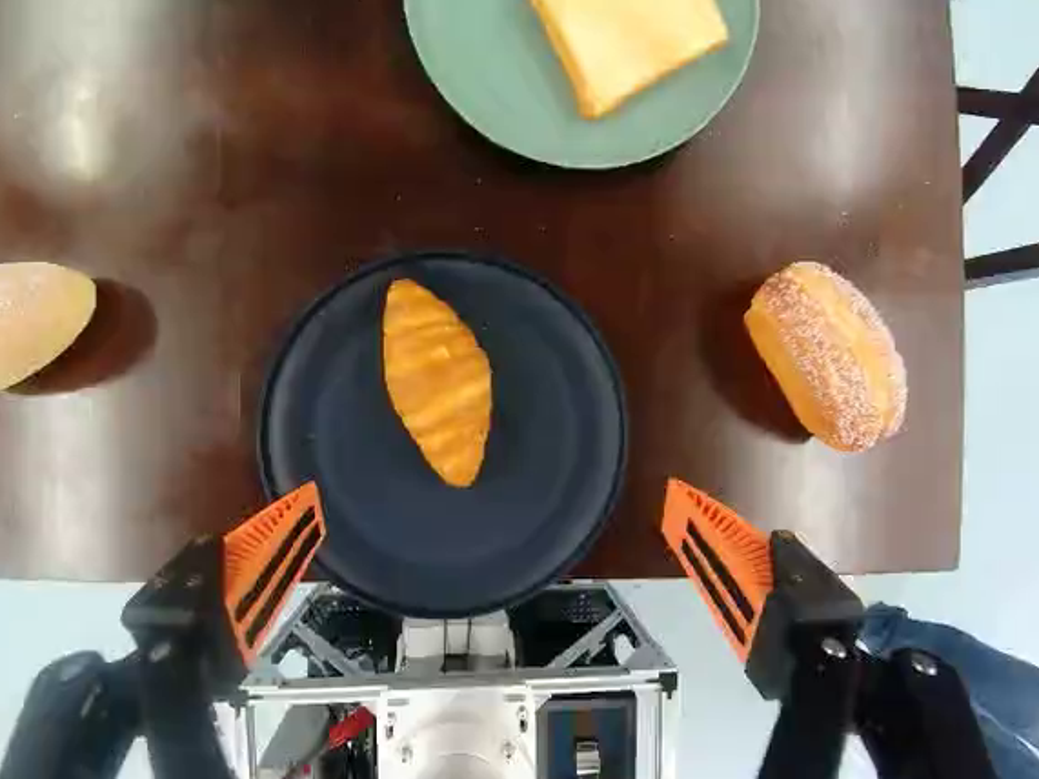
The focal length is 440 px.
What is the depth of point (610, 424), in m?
0.32
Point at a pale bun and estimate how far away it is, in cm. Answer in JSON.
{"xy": [6, 326], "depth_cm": 26.3}
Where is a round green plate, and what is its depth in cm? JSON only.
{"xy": [461, 77], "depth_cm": 31.1}
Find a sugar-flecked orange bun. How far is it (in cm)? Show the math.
Pixel: (827, 354)
Endpoints: (780, 269), (882, 439)
Size in the image = √((882 - 780)² + (439 - 269)²) = 198 px
Physical size ≈ 13.4 cm
Distance = focal length × physical size / size in the image = 440 × 13.4 / 198 = 29.8 cm
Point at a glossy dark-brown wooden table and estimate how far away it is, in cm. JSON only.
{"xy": [166, 441], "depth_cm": 31.7}
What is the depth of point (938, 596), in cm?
108.3
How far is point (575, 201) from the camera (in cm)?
32.6
